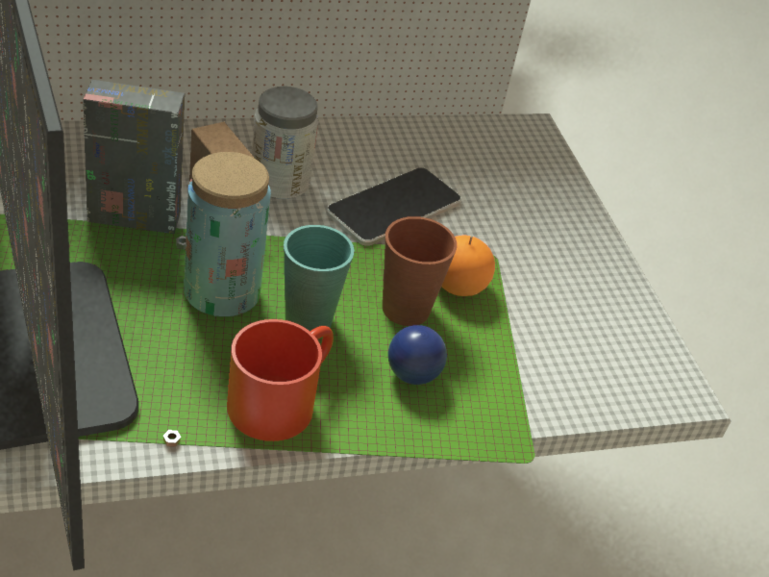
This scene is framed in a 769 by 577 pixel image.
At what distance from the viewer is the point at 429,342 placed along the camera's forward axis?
1070 millimetres

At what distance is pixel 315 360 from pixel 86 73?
0.657 metres

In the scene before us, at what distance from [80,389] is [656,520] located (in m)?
1.280

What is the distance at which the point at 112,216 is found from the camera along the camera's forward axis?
119.9cm

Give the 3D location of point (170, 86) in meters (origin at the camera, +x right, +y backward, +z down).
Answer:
(-0.286, -1.522, -0.271)

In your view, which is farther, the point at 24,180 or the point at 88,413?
the point at 88,413

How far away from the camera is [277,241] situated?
1228mm

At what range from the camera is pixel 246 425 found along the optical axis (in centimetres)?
101.8

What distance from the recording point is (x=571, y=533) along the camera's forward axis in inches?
77.17

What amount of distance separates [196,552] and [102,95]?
0.937 m

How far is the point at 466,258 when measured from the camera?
1167 millimetres

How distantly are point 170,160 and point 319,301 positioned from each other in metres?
0.216

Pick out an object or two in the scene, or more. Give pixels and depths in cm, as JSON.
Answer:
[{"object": "ball", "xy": [417, 355], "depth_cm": 106.5}, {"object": "jar", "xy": [285, 138], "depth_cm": 122.1}]

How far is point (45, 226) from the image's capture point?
24.47 inches

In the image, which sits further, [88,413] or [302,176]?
[302,176]

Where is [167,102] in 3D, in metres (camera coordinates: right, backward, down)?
(-0.213, -1.119, -0.183)

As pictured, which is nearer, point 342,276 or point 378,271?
point 342,276

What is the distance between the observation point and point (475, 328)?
117.4cm
